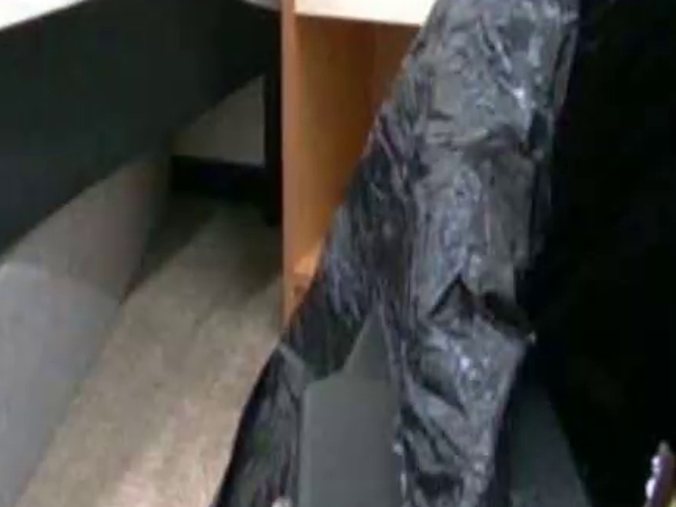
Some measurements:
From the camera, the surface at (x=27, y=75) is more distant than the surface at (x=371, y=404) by 44 cm.
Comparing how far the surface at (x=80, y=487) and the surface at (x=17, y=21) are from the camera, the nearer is the surface at (x=17, y=21).
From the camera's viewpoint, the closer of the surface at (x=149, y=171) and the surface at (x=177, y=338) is the surface at (x=177, y=338).
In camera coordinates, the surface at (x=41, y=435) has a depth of 69 cm.
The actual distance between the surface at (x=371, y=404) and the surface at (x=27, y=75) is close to 51 cm.
